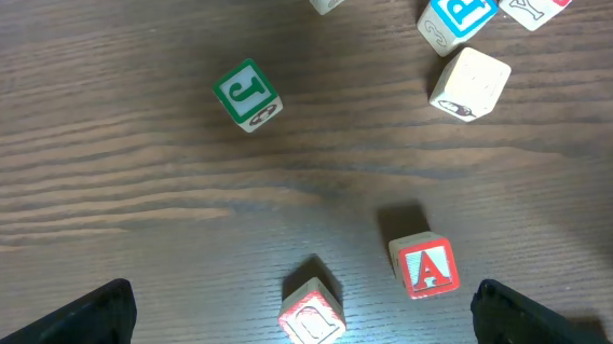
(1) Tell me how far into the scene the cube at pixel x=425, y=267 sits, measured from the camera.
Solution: Measured from the camera, the cube at pixel x=425, y=267 is 7.9 inches away.
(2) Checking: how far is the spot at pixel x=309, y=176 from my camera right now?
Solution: The camera sees the spot at pixel x=309, y=176 at a depth of 9.2 inches.
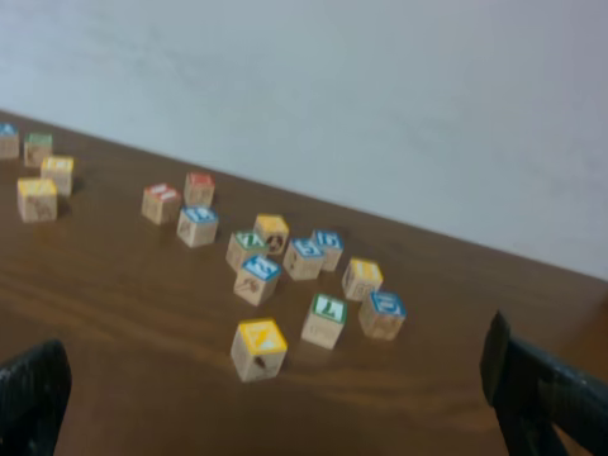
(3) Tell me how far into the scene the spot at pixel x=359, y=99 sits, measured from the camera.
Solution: Measured from the camera, the spot at pixel x=359, y=99 is 21.8 inches away.
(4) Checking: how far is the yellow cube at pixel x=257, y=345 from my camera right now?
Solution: The camera sees the yellow cube at pixel x=257, y=345 at a depth of 11.7 inches.
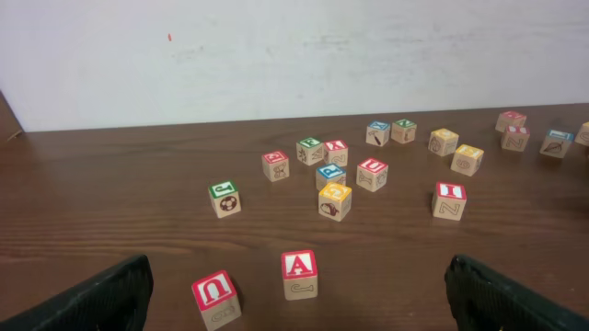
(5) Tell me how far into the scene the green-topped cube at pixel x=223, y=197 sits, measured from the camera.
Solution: Measured from the camera, the green-topped cube at pixel x=223, y=197 is 14.0 inches away.
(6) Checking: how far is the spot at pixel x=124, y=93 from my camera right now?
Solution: The camera sees the spot at pixel x=124, y=93 at a depth of 23.1 inches.
